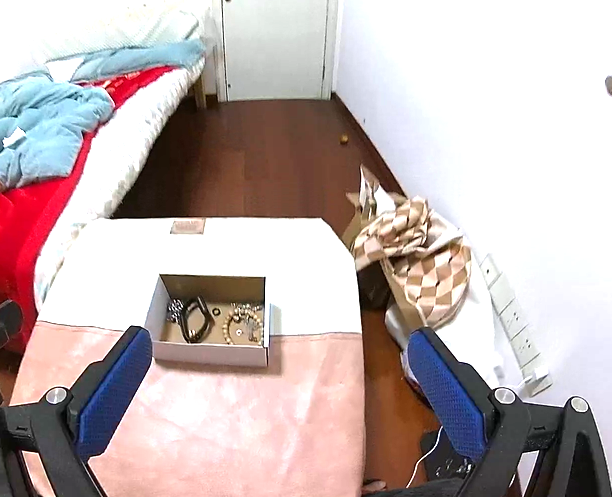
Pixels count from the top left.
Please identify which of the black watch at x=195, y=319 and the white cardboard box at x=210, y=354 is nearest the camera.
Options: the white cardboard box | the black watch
the white cardboard box

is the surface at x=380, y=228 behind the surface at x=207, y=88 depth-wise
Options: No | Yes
No

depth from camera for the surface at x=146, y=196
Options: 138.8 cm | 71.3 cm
138.8 cm

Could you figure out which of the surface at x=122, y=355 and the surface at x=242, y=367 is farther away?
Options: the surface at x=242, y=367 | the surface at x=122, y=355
the surface at x=242, y=367

